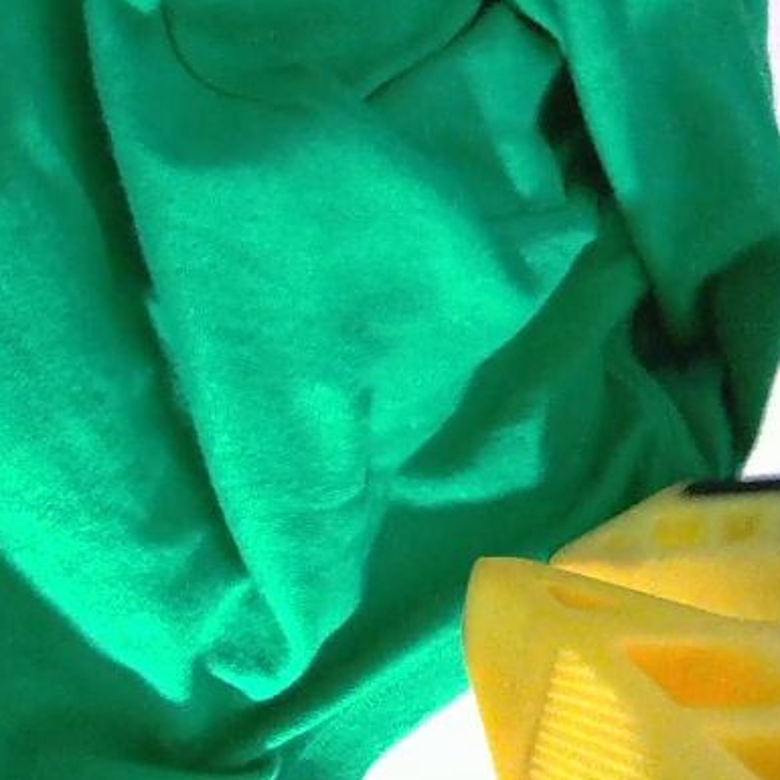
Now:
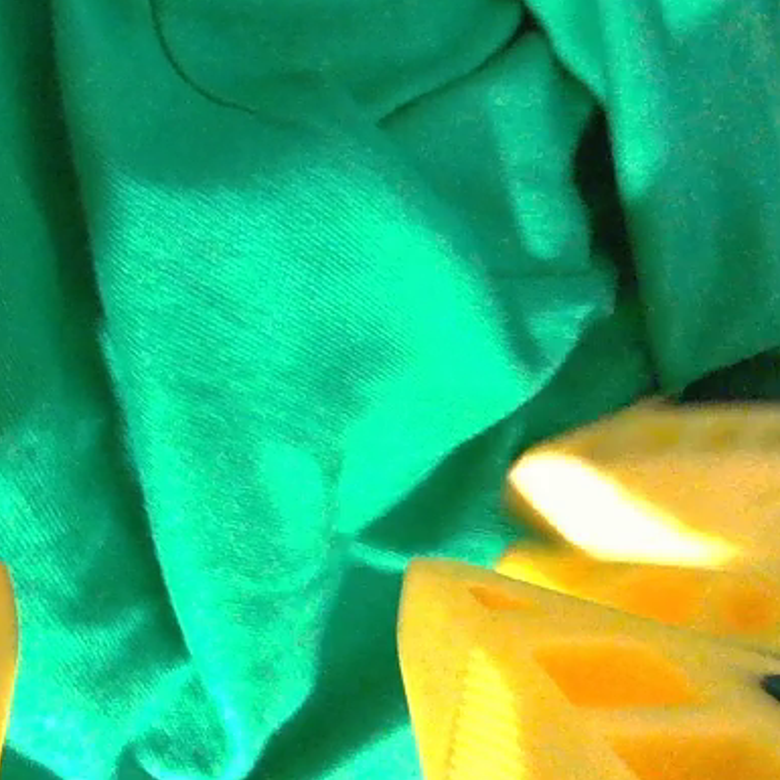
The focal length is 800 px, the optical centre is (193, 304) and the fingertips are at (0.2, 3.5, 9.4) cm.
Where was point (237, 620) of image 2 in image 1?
[285, 532]
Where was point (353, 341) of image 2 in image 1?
[366, 287]
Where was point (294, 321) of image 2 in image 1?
[312, 272]
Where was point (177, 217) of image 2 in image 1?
[204, 192]
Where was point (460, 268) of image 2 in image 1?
[453, 216]
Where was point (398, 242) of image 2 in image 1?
[394, 198]
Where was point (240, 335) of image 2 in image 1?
[266, 287]
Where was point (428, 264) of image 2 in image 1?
[424, 214]
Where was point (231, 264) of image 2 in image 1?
[253, 227]
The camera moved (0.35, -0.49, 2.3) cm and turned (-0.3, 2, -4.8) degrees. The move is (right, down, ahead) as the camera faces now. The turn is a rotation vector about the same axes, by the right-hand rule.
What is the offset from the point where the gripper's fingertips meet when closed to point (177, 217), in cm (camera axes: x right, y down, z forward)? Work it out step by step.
In image 1: (204, 192)
Lens distortion: too large to triangulate
Depth ≈ 10.6 cm
Right of the camera = (x - centre x) × depth / focal length = (177 - 193) × 10.6 / 800 = -0.2 cm
Down from the camera = (y - centre y) × depth / focal length = (217 - 304) × 10.6 / 800 = -1.2 cm
From the fingertips = (right, down, depth) - fingertips = (-0.2, -1.2, 10.6) - (0.2, 3.5, 9.4) = (-0.4, -4.7, 1.2) cm
Would the fingertips close on that exact spot? no
